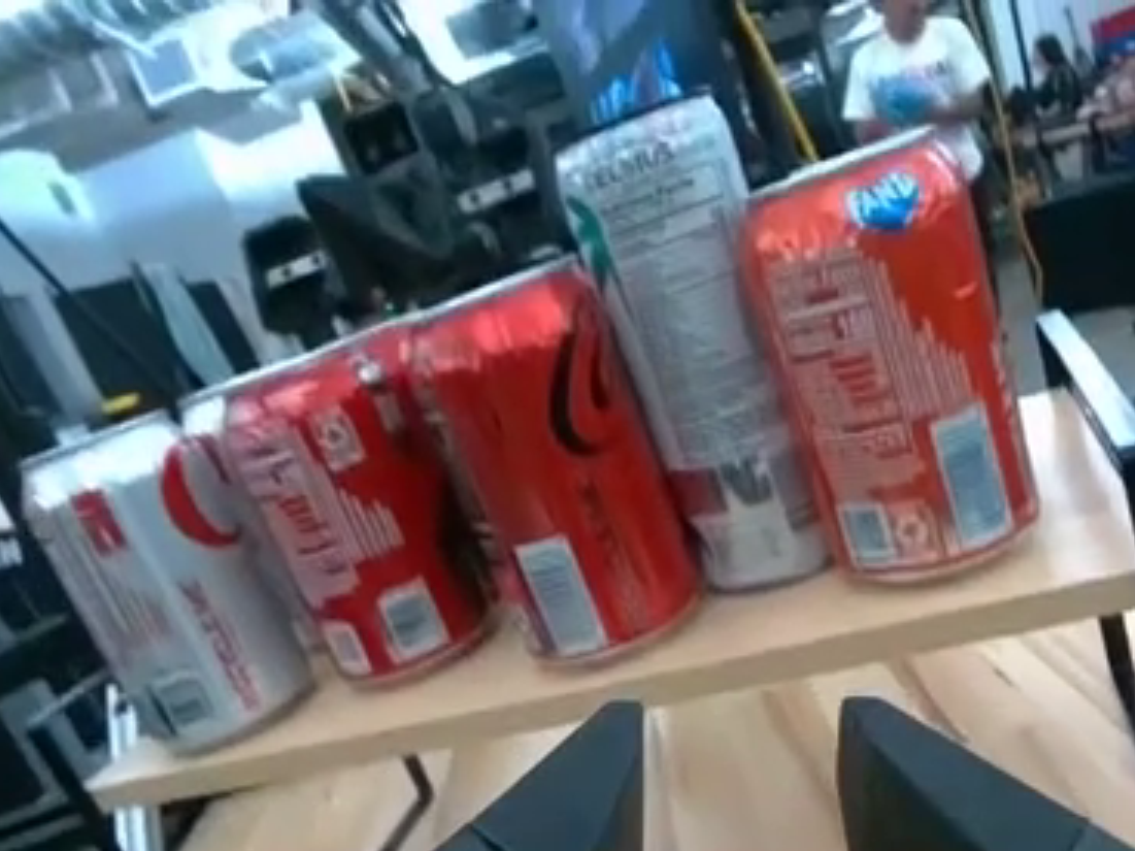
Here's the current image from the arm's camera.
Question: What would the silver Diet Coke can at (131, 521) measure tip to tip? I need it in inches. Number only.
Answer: 4.8

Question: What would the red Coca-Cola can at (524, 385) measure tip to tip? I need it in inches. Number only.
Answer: 4.7

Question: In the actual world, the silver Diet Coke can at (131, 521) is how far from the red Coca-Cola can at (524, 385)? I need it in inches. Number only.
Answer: 6.3

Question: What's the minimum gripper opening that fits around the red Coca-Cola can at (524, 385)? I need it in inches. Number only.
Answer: 2.3

